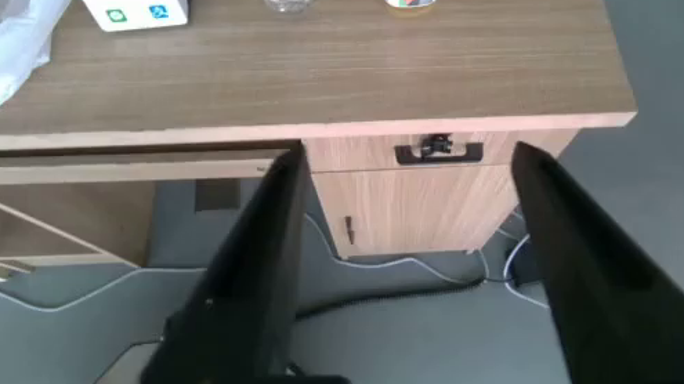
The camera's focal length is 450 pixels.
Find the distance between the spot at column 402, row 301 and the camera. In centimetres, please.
113.5
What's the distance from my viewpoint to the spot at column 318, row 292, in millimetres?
1155
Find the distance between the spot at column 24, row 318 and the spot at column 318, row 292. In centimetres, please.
72.7
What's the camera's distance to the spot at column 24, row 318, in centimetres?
116.6
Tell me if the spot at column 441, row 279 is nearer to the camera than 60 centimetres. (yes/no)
No.
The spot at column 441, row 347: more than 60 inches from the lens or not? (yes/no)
No.
